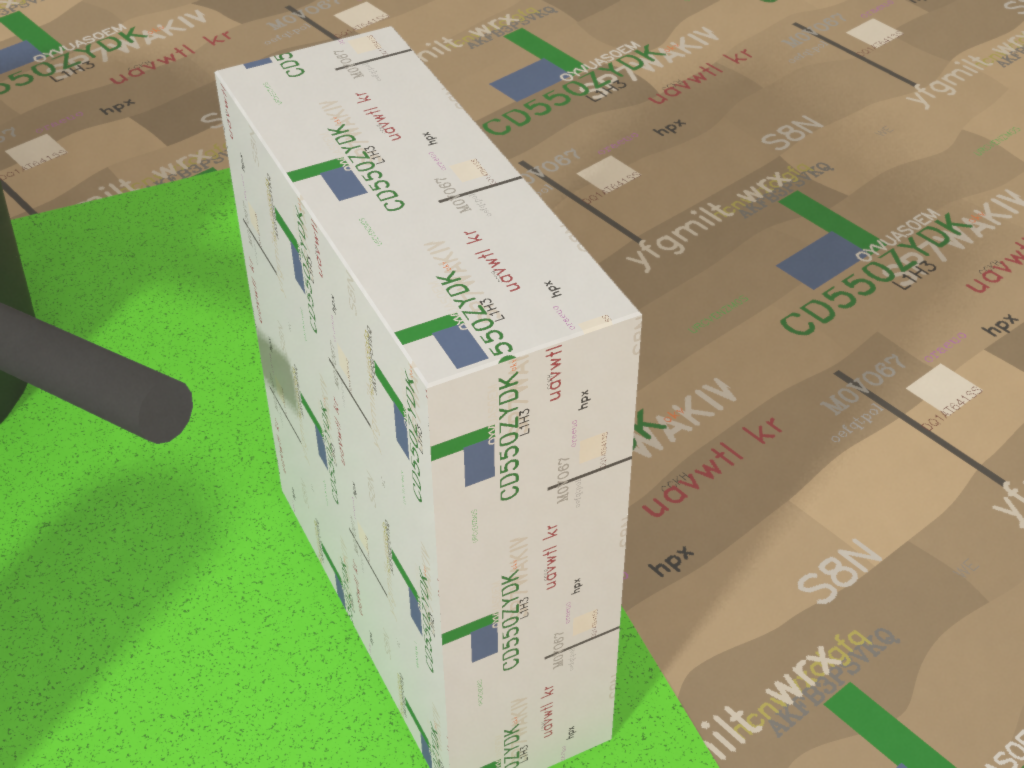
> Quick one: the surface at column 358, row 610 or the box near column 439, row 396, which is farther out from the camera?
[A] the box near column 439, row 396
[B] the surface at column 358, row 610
B
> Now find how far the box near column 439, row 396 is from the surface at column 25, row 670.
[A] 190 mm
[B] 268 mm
B
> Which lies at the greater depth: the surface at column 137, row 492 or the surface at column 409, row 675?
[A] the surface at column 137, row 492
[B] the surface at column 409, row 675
A
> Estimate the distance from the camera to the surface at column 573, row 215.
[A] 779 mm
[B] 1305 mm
A
